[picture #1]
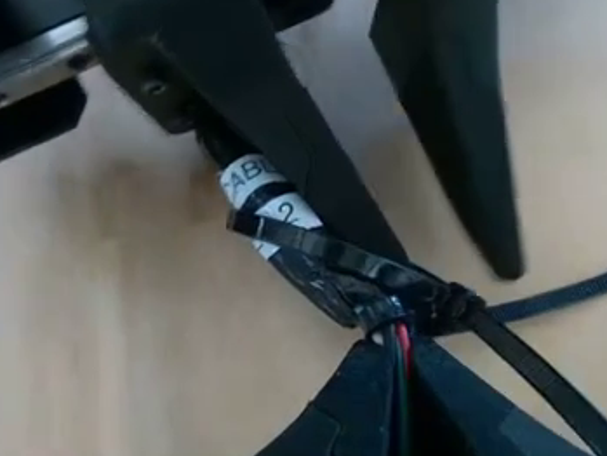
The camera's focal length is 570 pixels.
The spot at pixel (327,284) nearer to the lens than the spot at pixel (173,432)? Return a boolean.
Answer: true
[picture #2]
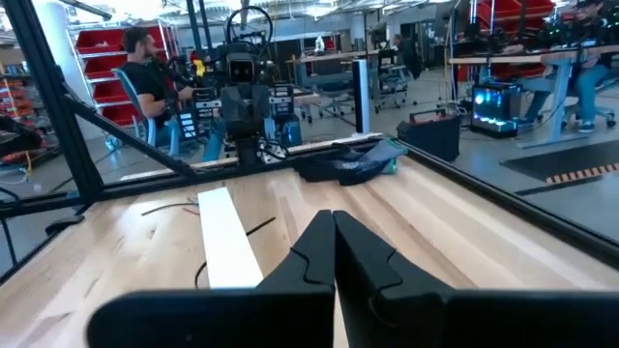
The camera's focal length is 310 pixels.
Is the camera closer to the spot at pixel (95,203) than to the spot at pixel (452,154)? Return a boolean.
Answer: true
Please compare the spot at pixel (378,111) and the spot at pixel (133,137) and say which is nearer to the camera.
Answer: spot at pixel (133,137)
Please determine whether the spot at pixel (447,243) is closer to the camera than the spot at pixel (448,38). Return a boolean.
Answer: true
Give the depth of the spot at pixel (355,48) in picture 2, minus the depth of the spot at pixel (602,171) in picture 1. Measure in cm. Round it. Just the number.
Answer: 438
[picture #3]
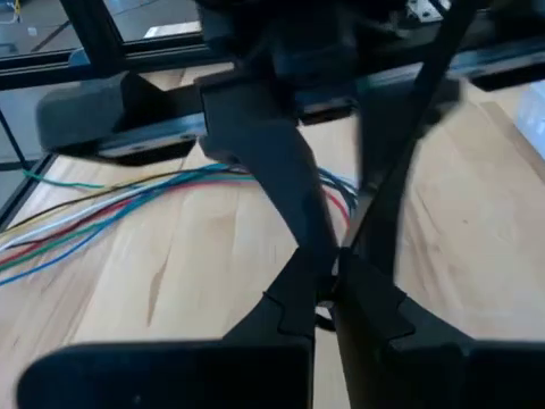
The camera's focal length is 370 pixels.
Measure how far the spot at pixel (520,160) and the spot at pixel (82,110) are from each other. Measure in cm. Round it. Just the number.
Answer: 29
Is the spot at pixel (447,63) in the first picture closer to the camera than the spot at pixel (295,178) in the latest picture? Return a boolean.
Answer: false
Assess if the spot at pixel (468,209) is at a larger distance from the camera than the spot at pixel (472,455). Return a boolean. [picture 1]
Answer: true
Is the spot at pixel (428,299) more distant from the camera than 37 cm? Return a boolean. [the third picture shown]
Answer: false
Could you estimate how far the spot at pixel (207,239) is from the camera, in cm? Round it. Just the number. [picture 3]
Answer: 26
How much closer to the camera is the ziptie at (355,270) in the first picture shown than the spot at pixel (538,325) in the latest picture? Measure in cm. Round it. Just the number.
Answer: 6
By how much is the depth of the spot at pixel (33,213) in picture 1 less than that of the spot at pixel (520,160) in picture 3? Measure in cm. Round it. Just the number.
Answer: 6
